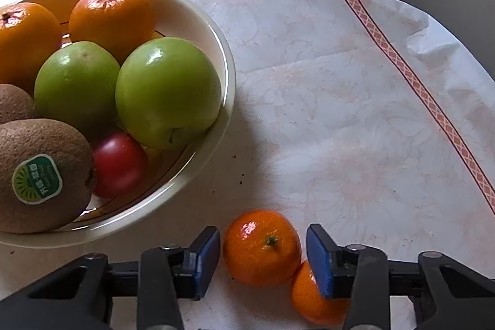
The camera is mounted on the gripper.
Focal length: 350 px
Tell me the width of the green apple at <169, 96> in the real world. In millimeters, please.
about 51 mm
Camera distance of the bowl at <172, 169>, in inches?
about 7 in
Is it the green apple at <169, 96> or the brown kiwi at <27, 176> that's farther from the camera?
the green apple
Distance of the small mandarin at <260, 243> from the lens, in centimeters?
about 16 cm
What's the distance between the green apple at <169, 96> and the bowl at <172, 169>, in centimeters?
about 4 cm
